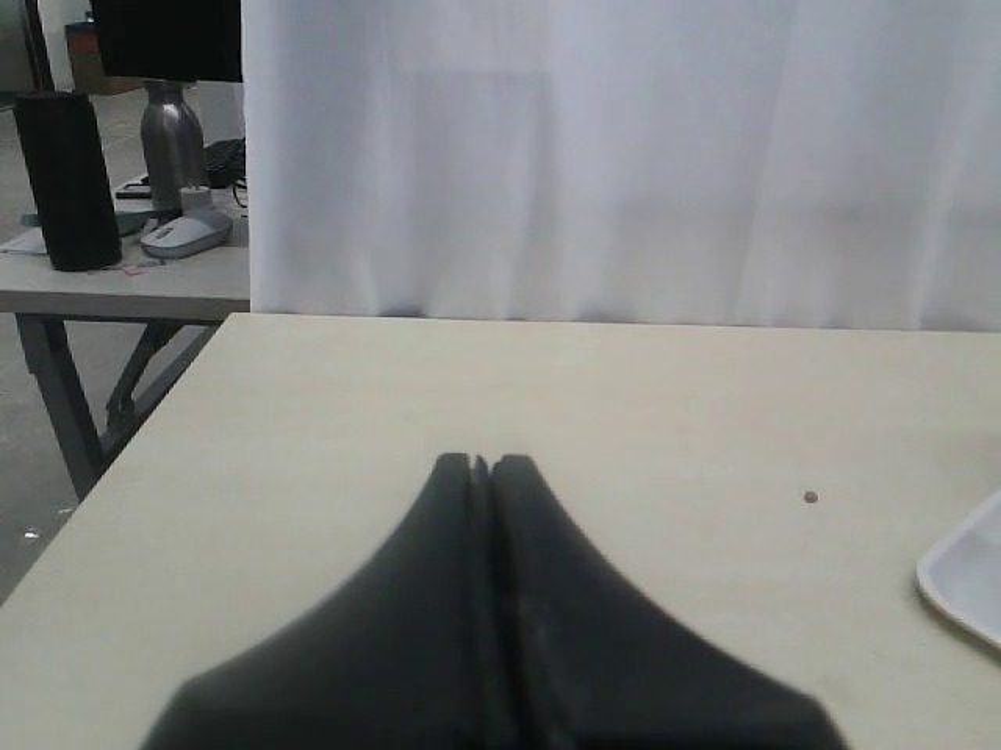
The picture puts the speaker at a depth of 80.3 centimeters.
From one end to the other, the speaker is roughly 18.8 centimeters.
